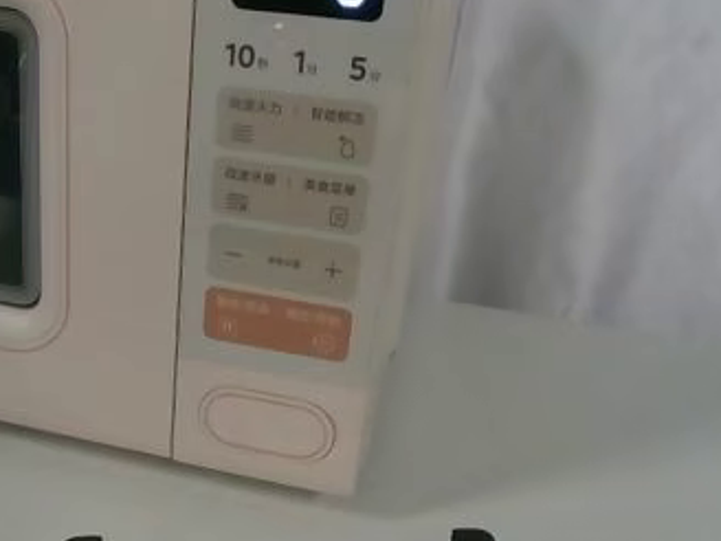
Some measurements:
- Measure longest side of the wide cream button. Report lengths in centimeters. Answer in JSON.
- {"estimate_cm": 5.6}
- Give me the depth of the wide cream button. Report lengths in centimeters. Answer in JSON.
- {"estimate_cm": 35.9}
